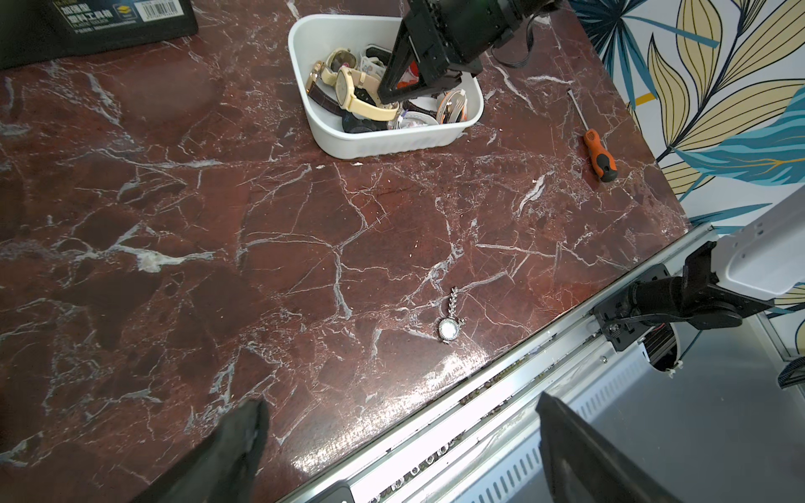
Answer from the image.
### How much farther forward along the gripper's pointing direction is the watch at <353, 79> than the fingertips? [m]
Approximately 0.360m

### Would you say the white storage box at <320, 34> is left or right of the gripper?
Left

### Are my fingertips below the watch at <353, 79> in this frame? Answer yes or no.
Yes

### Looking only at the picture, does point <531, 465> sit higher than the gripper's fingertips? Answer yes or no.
No

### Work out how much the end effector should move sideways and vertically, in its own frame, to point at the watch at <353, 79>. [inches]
Left: 2.5in; up: 4.3in

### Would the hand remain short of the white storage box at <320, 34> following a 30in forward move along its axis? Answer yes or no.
No

